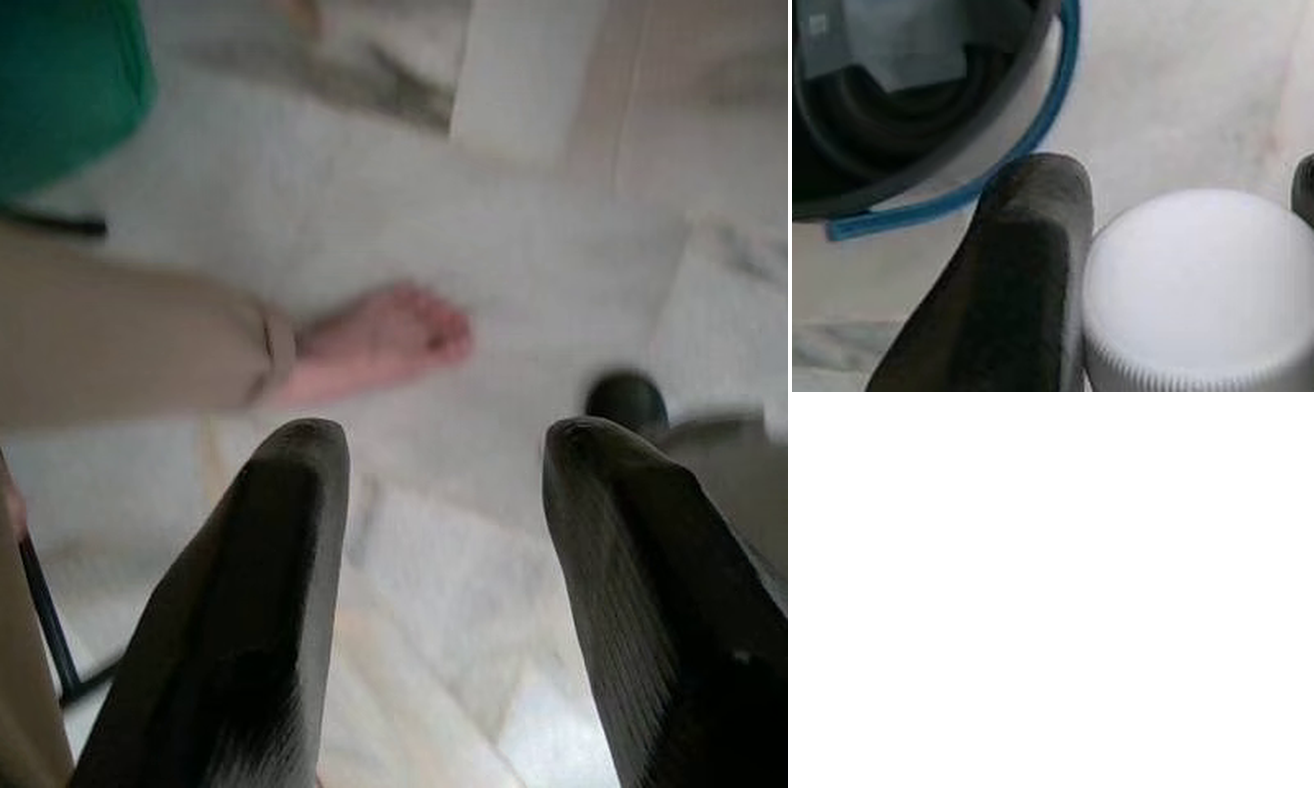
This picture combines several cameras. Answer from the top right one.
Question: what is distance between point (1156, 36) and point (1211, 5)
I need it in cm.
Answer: About 5.6 cm

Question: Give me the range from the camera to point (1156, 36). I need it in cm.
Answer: About 67.5 cm

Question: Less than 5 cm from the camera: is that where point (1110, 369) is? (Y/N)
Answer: N

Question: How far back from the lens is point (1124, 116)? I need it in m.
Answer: About 0.674 m

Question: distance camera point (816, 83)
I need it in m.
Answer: About 0.687 m

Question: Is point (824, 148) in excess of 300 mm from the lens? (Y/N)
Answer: Y

